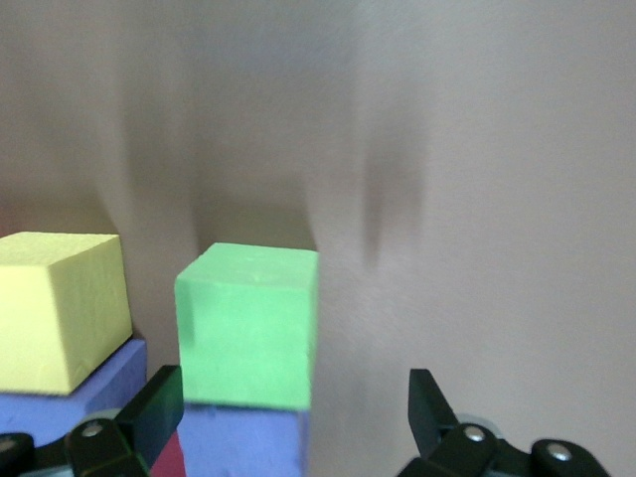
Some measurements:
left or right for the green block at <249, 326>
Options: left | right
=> left
